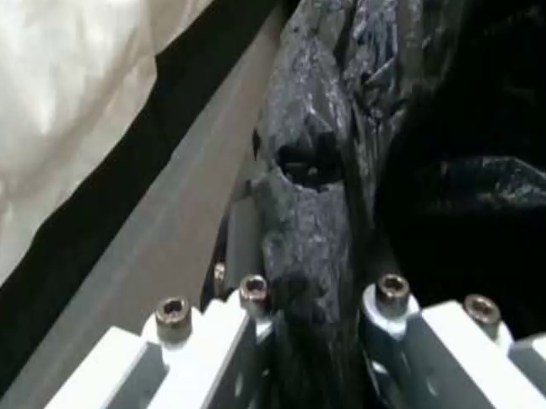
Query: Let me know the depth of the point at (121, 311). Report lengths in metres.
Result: about 0.503 metres
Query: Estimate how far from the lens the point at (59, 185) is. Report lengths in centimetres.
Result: about 40.7 centimetres
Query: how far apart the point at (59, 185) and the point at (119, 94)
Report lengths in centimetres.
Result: about 9.8 centimetres
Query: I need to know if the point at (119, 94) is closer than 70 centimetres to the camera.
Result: yes
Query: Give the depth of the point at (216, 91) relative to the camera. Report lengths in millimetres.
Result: about 725 millimetres
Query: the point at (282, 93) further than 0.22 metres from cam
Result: no
